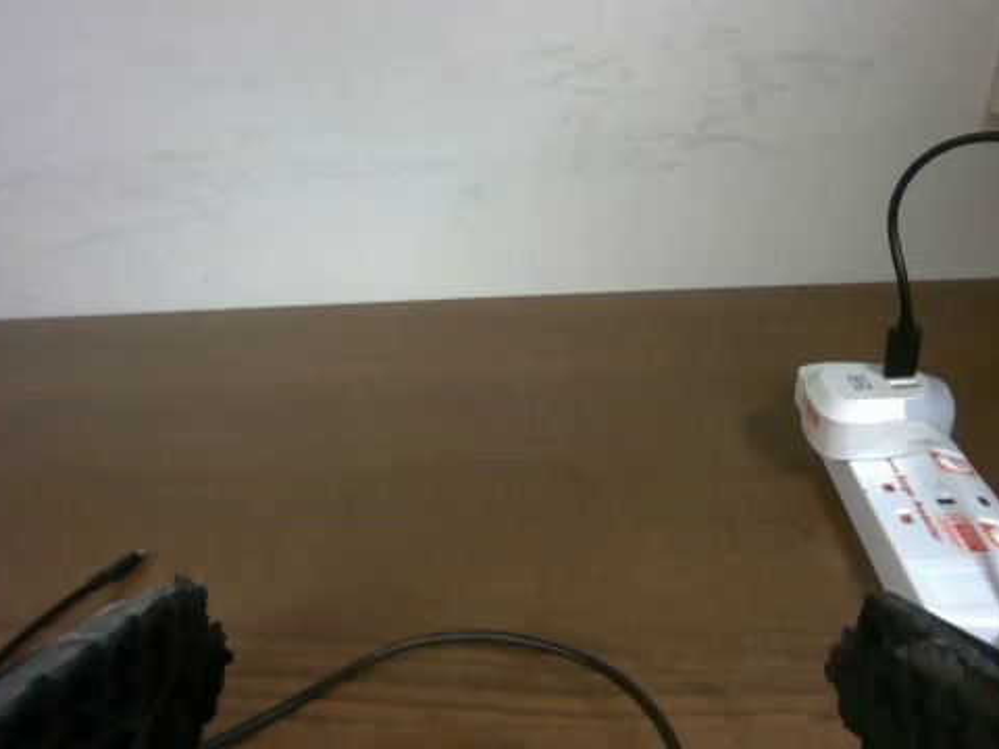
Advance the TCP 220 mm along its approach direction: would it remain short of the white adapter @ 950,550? no
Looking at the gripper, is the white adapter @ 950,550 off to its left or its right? right
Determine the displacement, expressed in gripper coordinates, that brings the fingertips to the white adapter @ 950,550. 180 mm to the right, then 121 mm down, then 164 mm forward
